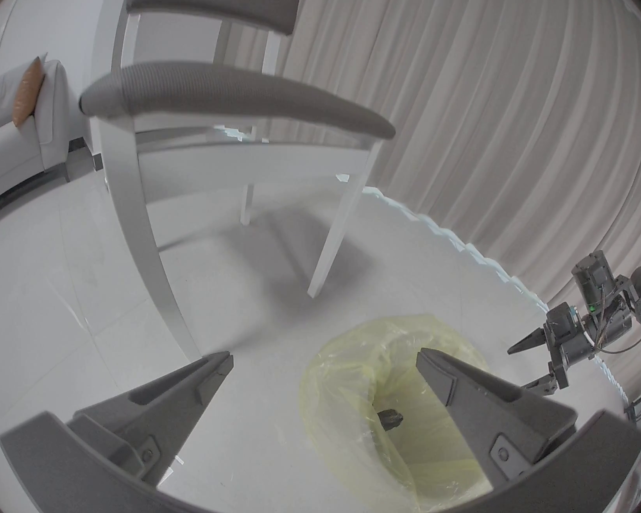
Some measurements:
**Question:** Give the 3D distance separating the surface at (403, 224) and the surface at (339, 236). [cm] Just the number.
**Answer:** 82.9

**Question:** Determine the distance from the surface at (296, 340) to the surface at (388, 154). [cm] Just the number.
**Answer:** 122.8

**Question:** The surface at (449, 317) to the surface at (281, 306), how far? [cm] Just the number.
**Answer:** 59.7

**Question:** Report the depth value at the surface at (345, 364). [cm] Just the number.
**Answer:** 19.5

**Question:** what is distance of the surface at (339, 236) to the camera
[cm] Just the number.
**Answer:** 42.6

**Question:** Between the surface at (403, 224) and the surface at (449, 317), which is further from where the shot was taken?
**Answer:** surface at (403, 224)

**Question:** Need the closer of the surface at (388, 154) and the surface at (281, 306) to the camera.
**Answer:** surface at (281, 306)

